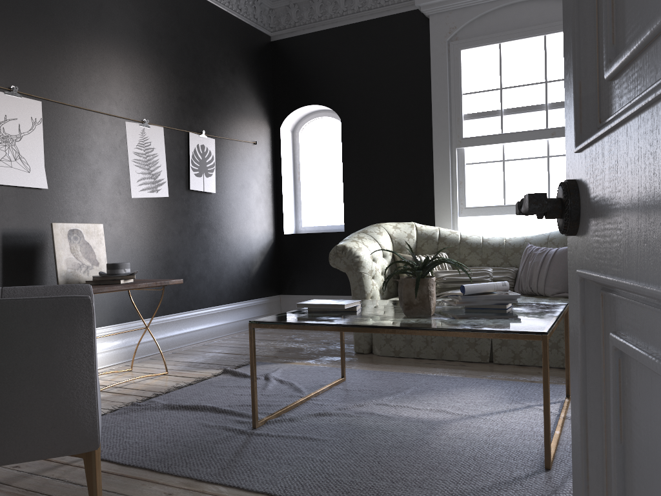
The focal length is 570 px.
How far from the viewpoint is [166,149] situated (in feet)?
17.7

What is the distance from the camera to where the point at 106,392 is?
3.86m

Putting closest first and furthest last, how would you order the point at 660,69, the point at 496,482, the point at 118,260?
the point at 660,69 → the point at 496,482 → the point at 118,260

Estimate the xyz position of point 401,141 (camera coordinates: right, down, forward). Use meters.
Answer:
(0.79, -1.31, 6.36)

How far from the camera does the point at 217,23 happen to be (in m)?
6.12

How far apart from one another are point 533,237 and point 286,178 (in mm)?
3185

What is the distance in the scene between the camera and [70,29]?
4466 mm

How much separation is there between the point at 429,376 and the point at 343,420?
1.11 meters

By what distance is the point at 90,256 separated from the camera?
4221 millimetres

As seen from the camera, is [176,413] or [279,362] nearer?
[176,413]

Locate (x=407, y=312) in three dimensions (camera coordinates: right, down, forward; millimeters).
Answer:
(392, 268, 2910)

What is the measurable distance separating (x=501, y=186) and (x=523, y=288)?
1421 mm

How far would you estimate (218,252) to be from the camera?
6072 mm

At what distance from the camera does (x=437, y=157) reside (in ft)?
19.8

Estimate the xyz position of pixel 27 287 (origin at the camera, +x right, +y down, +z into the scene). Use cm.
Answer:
(-135, 12, 255)

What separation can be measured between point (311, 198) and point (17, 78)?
3821mm

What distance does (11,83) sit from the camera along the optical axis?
4.02 m

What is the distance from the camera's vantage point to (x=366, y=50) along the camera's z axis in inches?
256

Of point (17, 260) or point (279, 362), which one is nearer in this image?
point (17, 260)

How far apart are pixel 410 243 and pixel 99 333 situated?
2.86 meters

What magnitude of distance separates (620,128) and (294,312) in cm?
275

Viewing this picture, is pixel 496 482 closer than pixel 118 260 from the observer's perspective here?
Yes

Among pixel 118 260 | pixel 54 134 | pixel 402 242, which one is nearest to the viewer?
pixel 54 134
